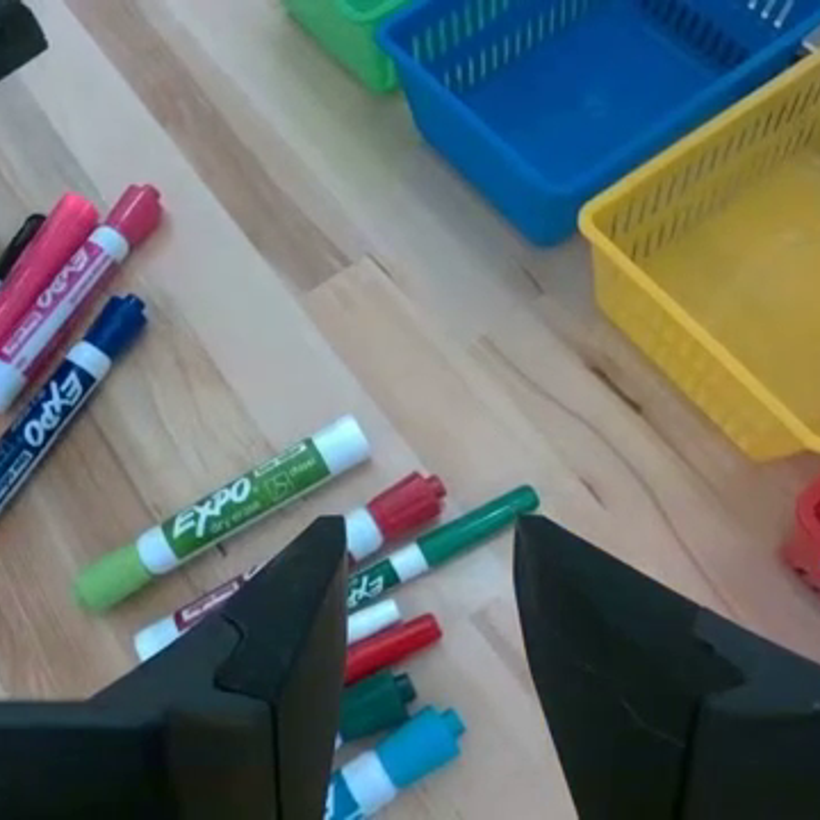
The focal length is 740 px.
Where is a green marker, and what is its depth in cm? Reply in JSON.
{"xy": [324, 454], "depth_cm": 27.5}
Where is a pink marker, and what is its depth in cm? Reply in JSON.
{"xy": [1, 379], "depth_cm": 30.2}
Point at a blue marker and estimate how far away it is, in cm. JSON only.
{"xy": [5, 468], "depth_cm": 28.7}
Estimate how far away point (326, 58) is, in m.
0.375
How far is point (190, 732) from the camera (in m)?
0.040
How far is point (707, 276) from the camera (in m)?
0.302
